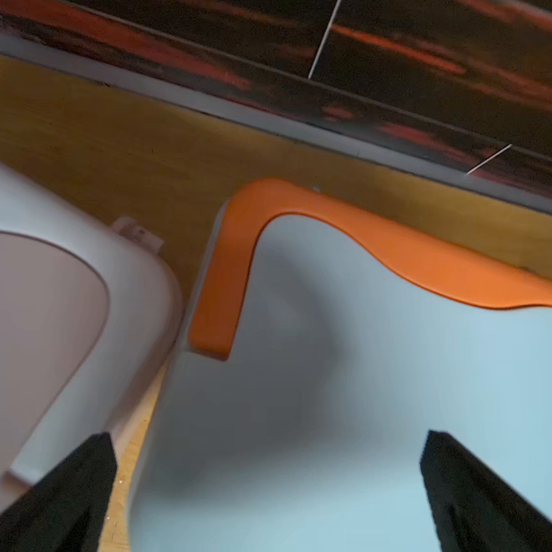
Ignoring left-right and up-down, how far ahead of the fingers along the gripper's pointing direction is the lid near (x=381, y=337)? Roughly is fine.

42mm

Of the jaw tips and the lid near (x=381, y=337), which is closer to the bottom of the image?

the jaw tips

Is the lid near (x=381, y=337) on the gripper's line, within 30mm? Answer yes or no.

no

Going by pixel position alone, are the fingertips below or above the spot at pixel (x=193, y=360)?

below

